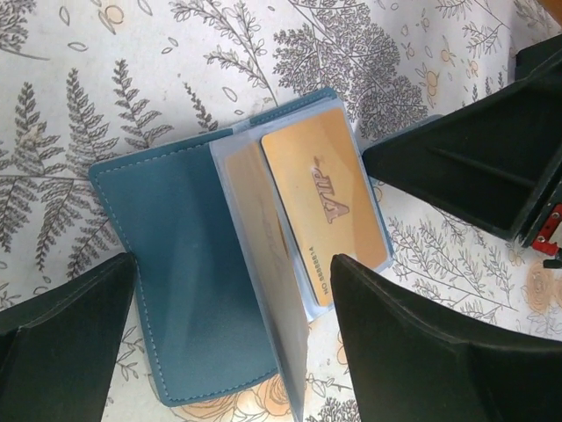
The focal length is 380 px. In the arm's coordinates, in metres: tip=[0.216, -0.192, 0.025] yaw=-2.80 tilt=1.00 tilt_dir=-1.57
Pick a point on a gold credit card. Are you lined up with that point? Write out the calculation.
Gold credit card: at (308, 149)
Going straight down, the gripper lands at: (232, 262)
Offset right in the image: about 0.042 m
Offset up in the image: about 0.052 m
Image right, in the arm's axes = (cos(yaw), sin(yaw)) = (cos(-2.80), sin(-2.80)) = (-0.942, -0.335)
Image up, in the arm's axes = (-sin(yaw), cos(yaw)) = (0.335, -0.942)
Move = offset right * image right + offset up * image up = 0.042 * (-0.942, -0.335) + 0.052 * (0.335, -0.942) = (-0.022, -0.063) m
Goal = tip + move = (0.216, -0.192) + (-0.022, -0.063) = (0.194, -0.255) m
Distance to move = sqrt((-0.022)^2 + (-0.063)^2) = 0.067 m
Lined up (within 0.02 m)? 0.067 >= 0.02, so no
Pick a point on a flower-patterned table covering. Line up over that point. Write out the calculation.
Flower-patterned table covering: at (25, 88)
Going straight down, the gripper lands at: (232, 262)
Offset right in the image: about -0.076 m
Offset up in the image: about 0.065 m
Image right, in the arm's axes = (cos(yaw), sin(yaw)) = (cos(-2.80), sin(-2.80)) = (-0.942, -0.335)
Image up, in the arm's axes = (-sin(yaw), cos(yaw)) = (0.335, -0.942)
Move = offset right * image right + offset up * image up = -0.076 * (-0.942, -0.335) + 0.065 * (0.335, -0.942) = (0.093, -0.036) m
Goal = tip + move = (0.216, -0.192) + (0.093, -0.036) = (0.309, -0.228) m
Distance to move = sqrt(0.093^2 + (-0.036)^2) = 0.100 m
Lined up before the move (within 0.02 m)? 0.100 >= 0.02, so no
